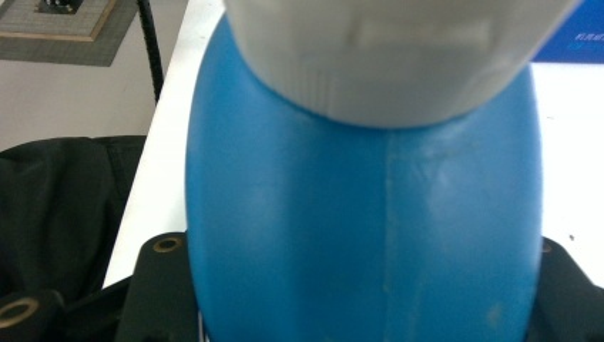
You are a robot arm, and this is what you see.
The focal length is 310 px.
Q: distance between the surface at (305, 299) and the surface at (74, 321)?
5.3cm.
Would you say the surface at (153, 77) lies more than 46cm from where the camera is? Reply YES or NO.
NO.
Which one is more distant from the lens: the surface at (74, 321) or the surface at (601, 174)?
The surface at (601, 174).
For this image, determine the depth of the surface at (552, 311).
6.1cm.
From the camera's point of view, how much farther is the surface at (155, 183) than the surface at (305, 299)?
16.2cm.
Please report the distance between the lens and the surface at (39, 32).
126.5cm.
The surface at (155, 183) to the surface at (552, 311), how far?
22.1cm.
